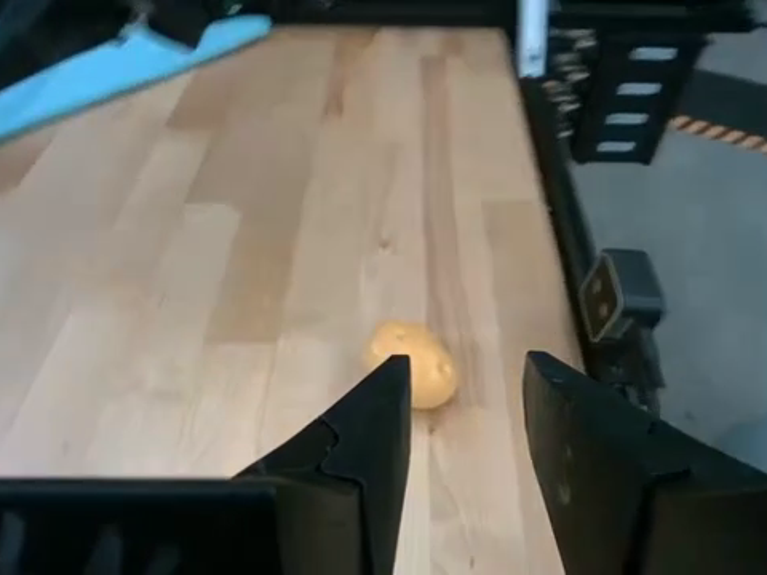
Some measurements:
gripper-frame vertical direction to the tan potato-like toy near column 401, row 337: down
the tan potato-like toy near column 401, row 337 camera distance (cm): 29
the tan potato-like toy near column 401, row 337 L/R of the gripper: left
